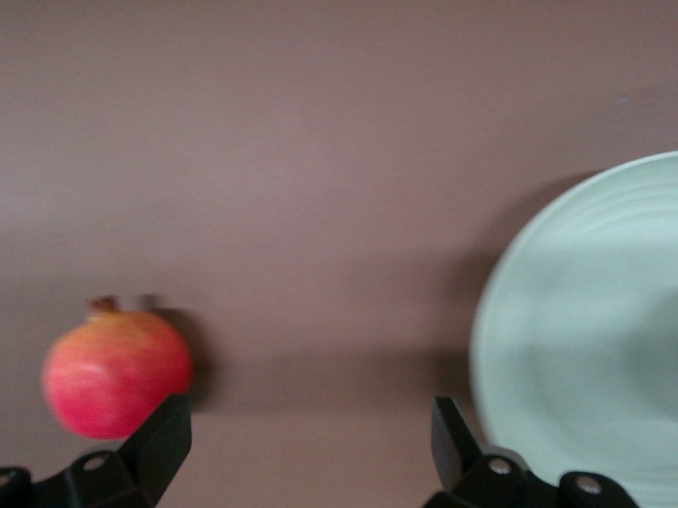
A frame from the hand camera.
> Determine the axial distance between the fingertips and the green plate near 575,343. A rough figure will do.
8 centimetres
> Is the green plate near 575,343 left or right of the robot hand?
right
